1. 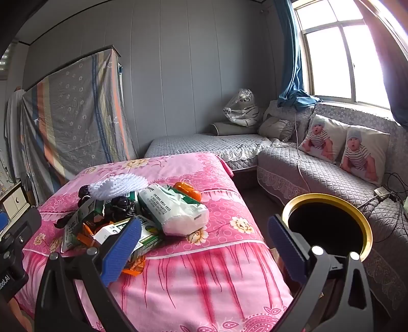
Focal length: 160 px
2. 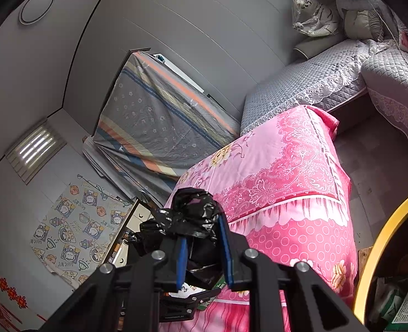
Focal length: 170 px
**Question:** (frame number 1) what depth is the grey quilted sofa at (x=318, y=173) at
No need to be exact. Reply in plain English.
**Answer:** About 713mm.

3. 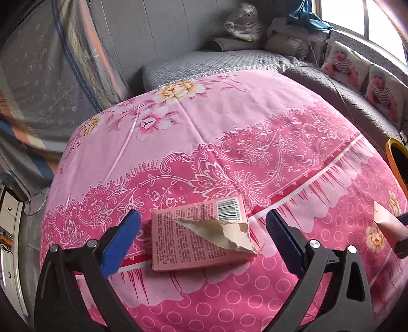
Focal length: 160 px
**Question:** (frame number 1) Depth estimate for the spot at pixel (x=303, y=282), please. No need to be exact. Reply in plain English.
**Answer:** Roughly 52mm.

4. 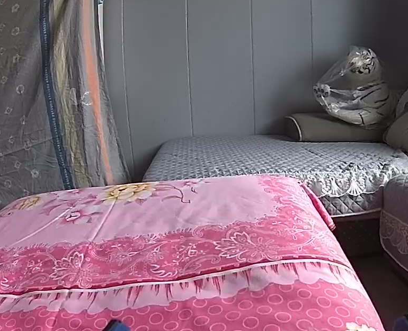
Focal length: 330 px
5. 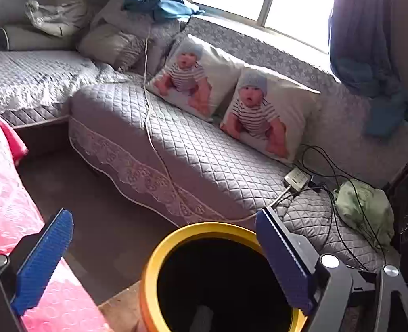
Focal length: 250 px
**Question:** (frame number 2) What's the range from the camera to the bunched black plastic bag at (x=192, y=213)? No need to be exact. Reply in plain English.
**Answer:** The camera is 106mm from the bunched black plastic bag at (x=192, y=213).

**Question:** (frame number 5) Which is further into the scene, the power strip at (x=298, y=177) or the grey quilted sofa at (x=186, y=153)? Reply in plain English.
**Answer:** The power strip is further.

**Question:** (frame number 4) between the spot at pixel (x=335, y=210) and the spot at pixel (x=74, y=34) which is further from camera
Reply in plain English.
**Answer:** The spot at pixel (x=74, y=34), it's more distant.

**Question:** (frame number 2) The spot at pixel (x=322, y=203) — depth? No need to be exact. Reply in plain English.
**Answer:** 242mm from the camera.

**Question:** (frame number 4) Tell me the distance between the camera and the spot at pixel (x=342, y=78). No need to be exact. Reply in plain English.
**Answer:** About 1757mm from the camera.

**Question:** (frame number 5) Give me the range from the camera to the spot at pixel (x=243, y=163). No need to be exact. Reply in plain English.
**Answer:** It's 911mm away.

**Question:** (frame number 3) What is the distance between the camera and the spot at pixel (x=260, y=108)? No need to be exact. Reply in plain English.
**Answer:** About 272mm.

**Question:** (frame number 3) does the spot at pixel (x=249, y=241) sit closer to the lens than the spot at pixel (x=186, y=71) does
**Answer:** Yes.

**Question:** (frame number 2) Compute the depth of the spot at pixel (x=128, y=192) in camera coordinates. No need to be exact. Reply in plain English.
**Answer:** Somewhere near 2638mm.

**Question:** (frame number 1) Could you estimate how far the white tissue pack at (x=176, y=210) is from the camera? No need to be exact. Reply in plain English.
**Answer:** Depth: 240mm.

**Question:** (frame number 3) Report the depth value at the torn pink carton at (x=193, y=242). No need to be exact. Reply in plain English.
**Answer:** 127mm.

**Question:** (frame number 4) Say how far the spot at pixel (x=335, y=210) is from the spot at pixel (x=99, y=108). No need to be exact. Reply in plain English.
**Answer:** ~1192mm

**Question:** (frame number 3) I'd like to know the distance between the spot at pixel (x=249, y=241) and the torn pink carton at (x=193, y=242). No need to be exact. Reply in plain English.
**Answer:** Roughly 49mm.

